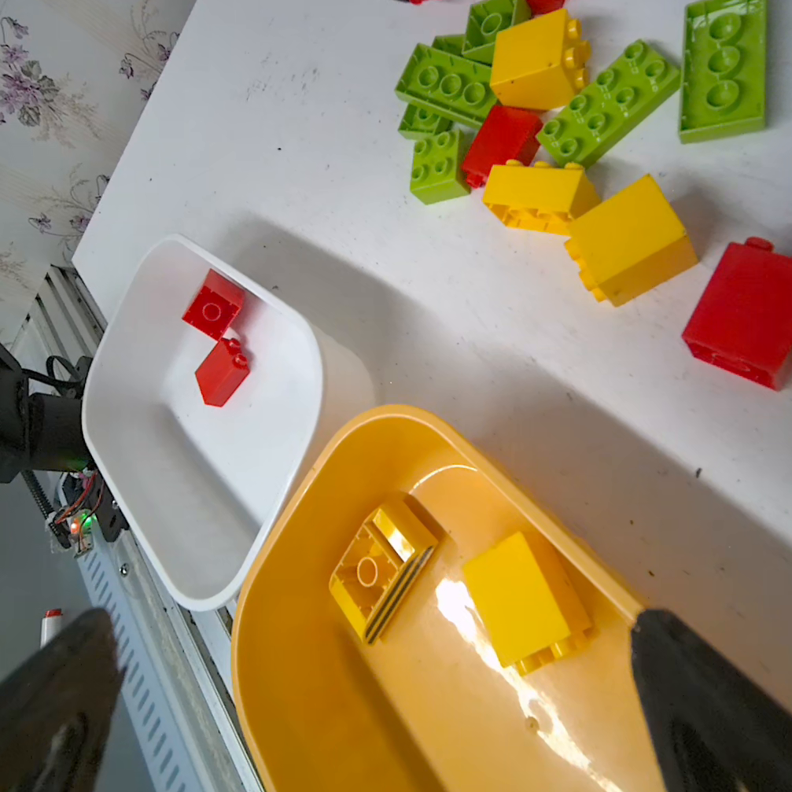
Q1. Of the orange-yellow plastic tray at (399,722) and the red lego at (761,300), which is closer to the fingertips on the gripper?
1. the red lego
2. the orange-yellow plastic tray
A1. 1

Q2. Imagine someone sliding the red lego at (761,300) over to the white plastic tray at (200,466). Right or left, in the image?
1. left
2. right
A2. 1

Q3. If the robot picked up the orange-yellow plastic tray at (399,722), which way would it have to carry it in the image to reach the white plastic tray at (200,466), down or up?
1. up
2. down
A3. 1

